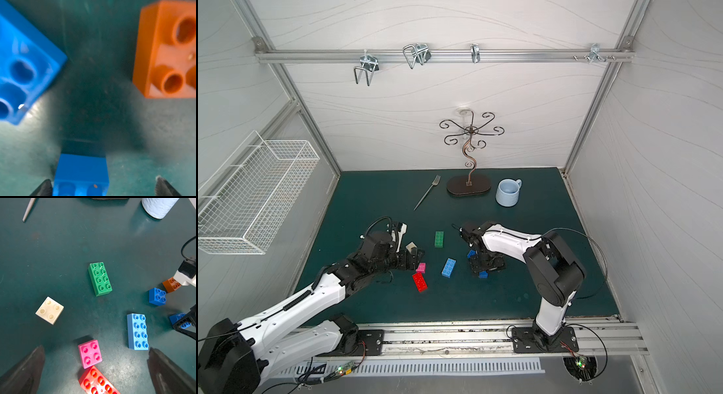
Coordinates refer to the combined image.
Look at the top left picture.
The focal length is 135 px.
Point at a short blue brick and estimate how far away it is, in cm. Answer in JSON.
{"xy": [80, 188], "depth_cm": 7.9}
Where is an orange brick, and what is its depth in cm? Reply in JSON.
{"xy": [187, 49], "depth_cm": 5.1}
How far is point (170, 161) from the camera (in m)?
0.11
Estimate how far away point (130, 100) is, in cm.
7.9
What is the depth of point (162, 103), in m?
0.08
